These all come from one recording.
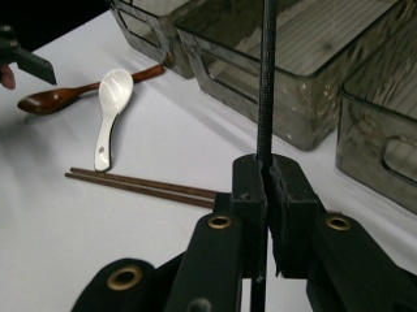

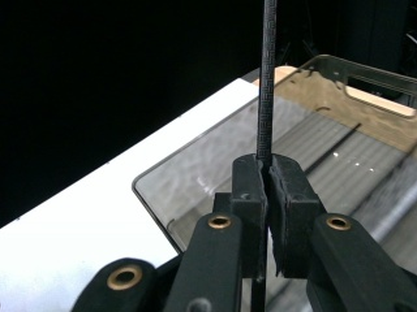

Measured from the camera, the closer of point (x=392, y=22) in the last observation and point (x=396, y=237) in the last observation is point (x=396, y=237) in the last observation.
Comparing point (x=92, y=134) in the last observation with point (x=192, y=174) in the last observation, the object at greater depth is point (x=92, y=134) in the last observation.
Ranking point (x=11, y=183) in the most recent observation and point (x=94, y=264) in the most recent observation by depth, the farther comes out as point (x=11, y=183) in the most recent observation.
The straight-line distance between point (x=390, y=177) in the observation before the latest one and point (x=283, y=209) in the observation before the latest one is 132 mm.
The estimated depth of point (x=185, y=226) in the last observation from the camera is 299 mm.
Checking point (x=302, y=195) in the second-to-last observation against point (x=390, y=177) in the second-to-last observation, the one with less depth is point (x=302, y=195) in the second-to-last observation.
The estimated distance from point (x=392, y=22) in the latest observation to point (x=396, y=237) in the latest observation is 1127 mm.
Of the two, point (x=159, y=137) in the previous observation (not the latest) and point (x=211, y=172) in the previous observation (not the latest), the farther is point (x=159, y=137) in the previous observation (not the latest).
